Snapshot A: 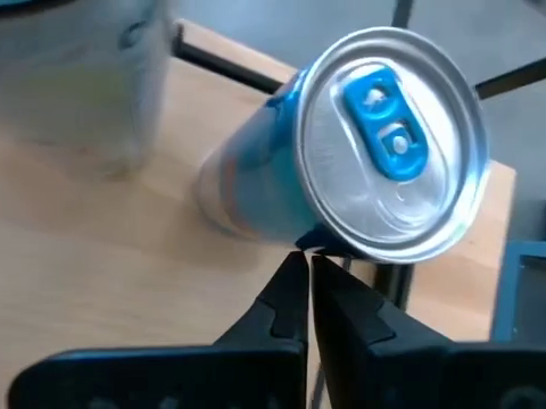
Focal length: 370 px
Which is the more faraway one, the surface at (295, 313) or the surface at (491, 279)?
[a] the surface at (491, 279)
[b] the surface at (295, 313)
[a] the surface at (491, 279)
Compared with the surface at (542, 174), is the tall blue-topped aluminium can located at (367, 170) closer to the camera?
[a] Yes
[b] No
[a] Yes
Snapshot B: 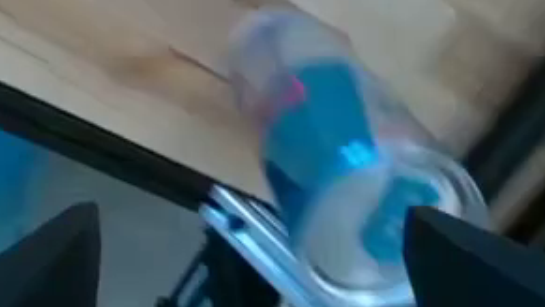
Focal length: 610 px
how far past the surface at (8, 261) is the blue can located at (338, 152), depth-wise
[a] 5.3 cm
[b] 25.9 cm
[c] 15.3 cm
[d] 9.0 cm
[d] 9.0 cm
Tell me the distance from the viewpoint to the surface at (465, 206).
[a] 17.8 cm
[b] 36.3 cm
[a] 17.8 cm
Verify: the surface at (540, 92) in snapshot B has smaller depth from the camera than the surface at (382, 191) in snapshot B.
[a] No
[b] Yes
[a] No
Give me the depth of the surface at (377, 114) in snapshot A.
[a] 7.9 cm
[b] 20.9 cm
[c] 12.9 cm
[a] 7.9 cm
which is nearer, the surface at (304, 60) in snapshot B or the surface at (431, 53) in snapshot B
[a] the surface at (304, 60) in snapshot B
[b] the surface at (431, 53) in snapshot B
[a] the surface at (304, 60) in snapshot B
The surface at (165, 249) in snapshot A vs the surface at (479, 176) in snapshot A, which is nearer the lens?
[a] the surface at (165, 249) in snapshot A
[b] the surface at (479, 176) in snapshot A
[b] the surface at (479, 176) in snapshot A
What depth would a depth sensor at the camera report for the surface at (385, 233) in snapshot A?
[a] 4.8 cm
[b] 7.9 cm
[b] 7.9 cm
